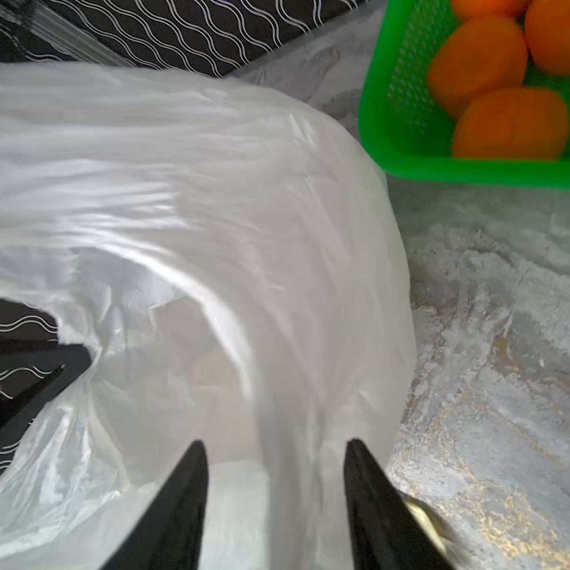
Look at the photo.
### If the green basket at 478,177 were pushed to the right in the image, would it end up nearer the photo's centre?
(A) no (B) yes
A

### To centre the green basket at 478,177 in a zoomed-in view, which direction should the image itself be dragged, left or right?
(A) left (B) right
A

